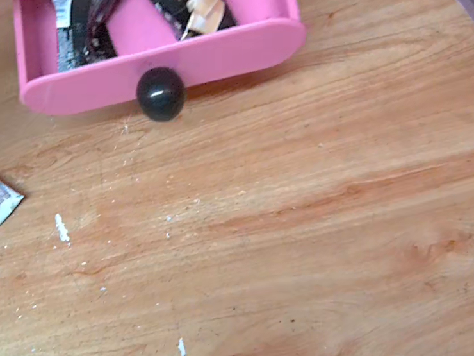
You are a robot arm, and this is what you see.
Which side edge of the frame is the black knob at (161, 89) farthest from: right or left?
[A] right
[B] left
=> [A] right
If we cropped this photo down to only its right half, would the black knob still be in it?
[A] yes
[B] no
=> [B] no
